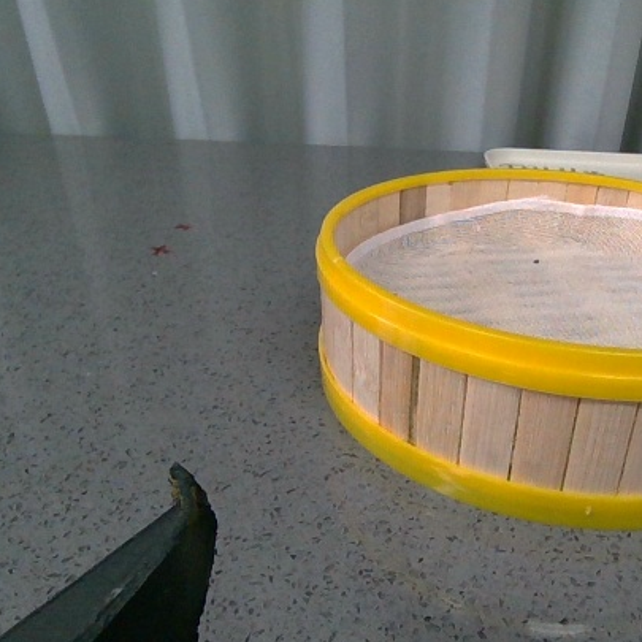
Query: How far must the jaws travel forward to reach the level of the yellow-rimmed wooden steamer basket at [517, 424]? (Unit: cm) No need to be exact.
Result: Around 9 centimeters.
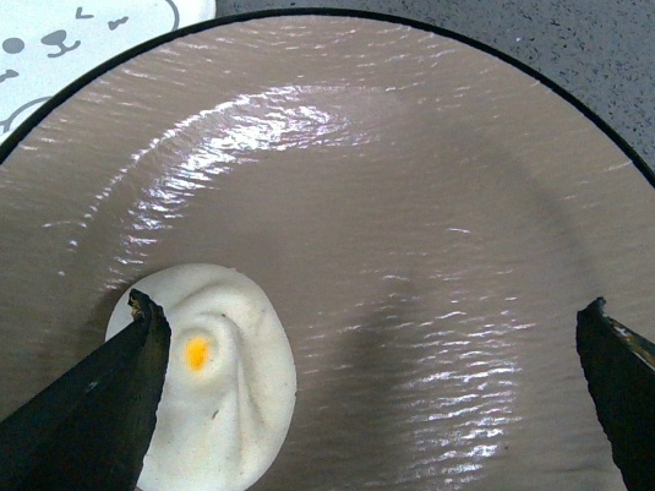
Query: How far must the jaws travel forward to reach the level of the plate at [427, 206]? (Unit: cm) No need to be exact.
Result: Around 8 centimeters.
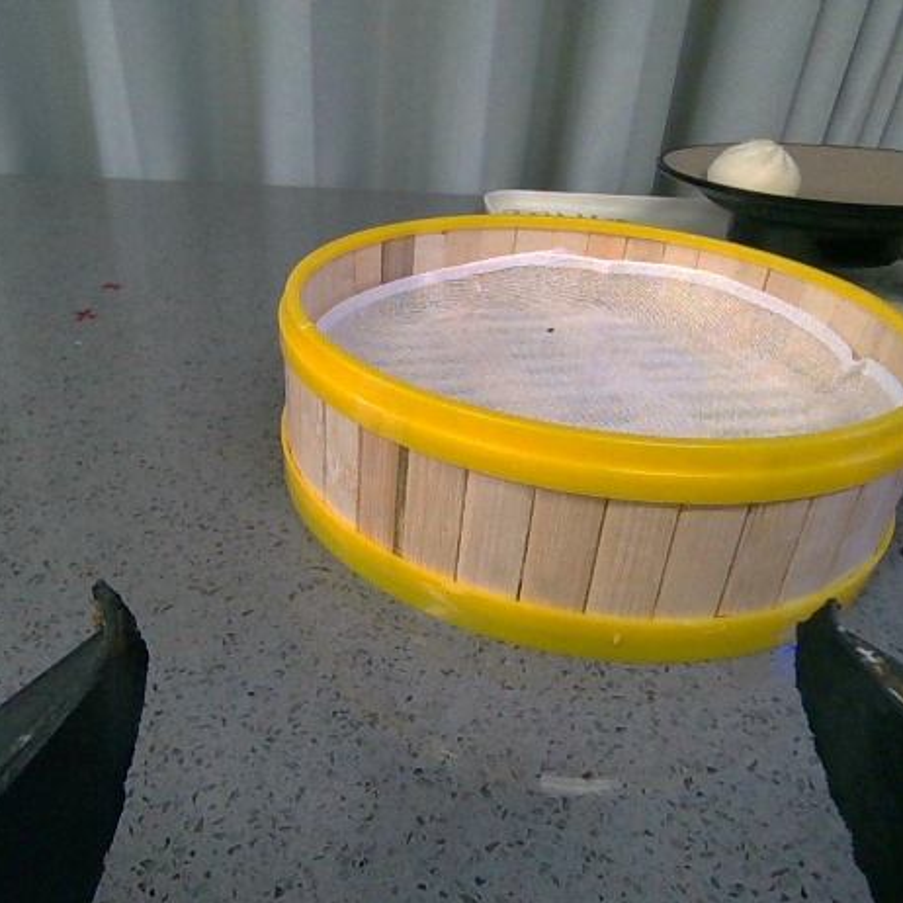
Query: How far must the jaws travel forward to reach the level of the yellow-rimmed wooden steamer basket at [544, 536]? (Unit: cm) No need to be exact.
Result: Around 8 centimeters.
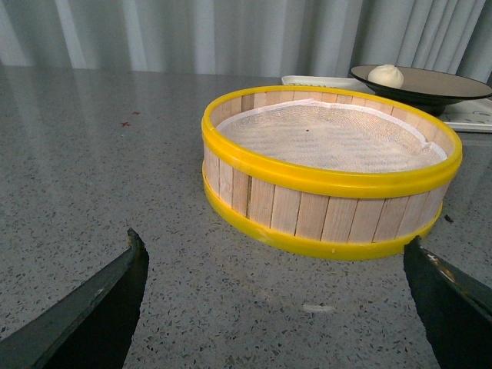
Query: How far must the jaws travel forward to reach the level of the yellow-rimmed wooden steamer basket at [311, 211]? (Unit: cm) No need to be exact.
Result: Around 8 centimeters.
